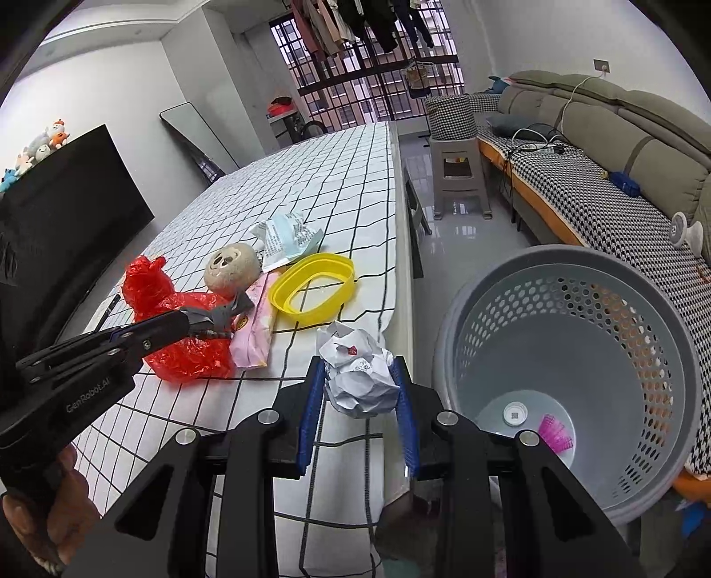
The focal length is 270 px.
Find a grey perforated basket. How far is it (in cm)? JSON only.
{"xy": [577, 276], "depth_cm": 22.3}
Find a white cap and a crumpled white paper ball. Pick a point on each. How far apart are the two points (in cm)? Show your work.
White cap: at (515, 414), depth ≈ 34.9 cm
Crumpled white paper ball: at (359, 378), depth ≈ 10.4 cm
Gap in the image plane ≈ 28.3 cm
Depth gap = 34.9 − 10.4 = 24.5 cm
Straight-line distance = √(gap in the image plane² + depth gap²) = √(28.3² + 24.5²) = 37.4 cm
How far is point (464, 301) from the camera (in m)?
0.213
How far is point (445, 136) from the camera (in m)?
1.245
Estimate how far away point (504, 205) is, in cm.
147.8
